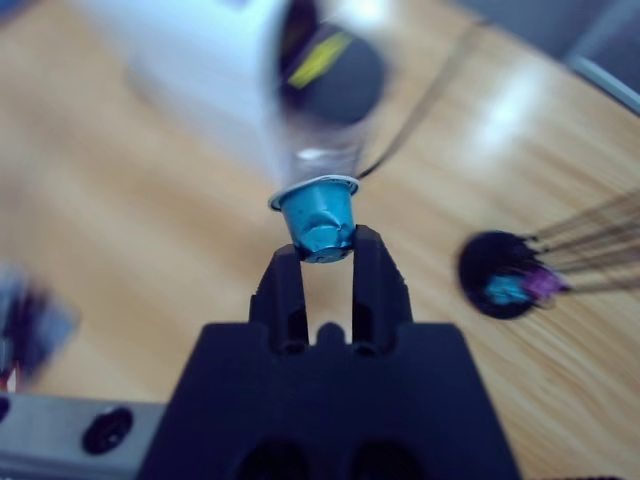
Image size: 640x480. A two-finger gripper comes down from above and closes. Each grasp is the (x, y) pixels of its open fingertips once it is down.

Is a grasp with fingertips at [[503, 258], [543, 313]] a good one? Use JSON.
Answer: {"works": true}

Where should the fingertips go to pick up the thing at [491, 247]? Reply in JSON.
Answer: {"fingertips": [[532, 315], [536, 231]]}

